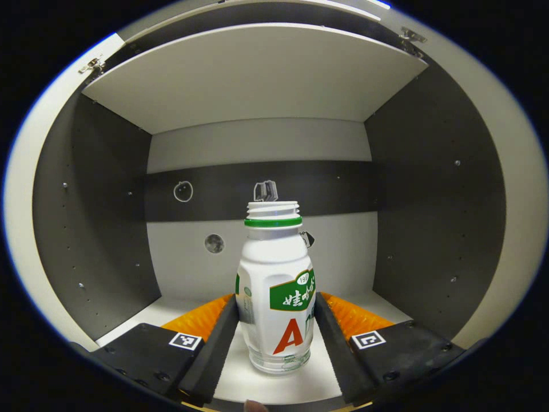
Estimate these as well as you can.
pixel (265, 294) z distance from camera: 100 mm.
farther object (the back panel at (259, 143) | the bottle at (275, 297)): The back panel.
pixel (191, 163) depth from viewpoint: 342 mm.
